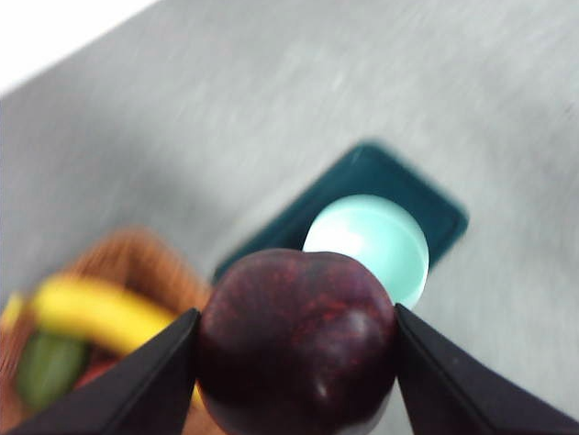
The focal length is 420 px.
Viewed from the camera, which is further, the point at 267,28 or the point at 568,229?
the point at 267,28

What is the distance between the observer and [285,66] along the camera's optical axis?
55.8cm

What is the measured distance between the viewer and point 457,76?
0.561 m

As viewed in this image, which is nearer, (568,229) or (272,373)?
(272,373)

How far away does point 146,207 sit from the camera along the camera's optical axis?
47.4 cm

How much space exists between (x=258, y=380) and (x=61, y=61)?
58.8 cm

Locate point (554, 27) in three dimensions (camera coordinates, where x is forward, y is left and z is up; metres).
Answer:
(0.602, -0.387, 0.279)

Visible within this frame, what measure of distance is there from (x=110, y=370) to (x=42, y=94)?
1.799 ft

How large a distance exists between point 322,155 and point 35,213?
331 millimetres

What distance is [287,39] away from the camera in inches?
22.71

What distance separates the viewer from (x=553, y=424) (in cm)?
6.7

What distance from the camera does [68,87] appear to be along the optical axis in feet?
1.748

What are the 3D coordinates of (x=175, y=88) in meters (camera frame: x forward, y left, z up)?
(0.538, 0.145, 0.165)

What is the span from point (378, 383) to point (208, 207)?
39.6 centimetres

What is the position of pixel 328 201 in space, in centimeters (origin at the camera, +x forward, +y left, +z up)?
(48.3, -4.5, 1.9)

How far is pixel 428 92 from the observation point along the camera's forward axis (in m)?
0.550

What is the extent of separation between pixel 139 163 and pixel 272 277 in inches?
17.07

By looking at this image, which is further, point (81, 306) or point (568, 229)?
point (568, 229)

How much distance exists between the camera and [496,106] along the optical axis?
54.4 cm

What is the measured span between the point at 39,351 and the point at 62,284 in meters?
0.058

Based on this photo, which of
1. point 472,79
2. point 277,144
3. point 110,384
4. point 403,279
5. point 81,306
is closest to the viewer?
point 110,384

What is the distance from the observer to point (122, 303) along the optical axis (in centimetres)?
37.7

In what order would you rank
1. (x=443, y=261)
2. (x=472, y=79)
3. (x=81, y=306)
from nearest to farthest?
1. (x=81, y=306)
2. (x=443, y=261)
3. (x=472, y=79)
